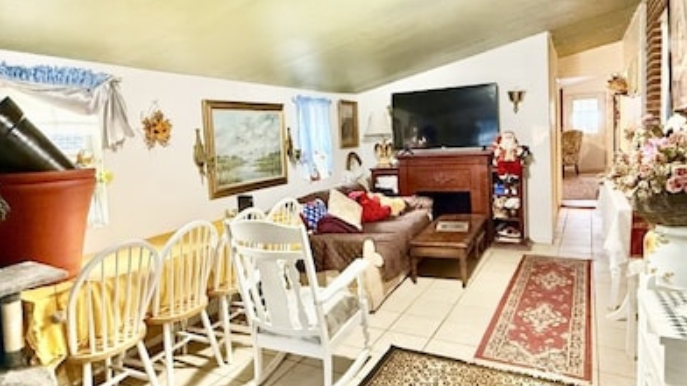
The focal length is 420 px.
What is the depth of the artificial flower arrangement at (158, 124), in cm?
311.7
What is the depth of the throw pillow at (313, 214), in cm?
394.6
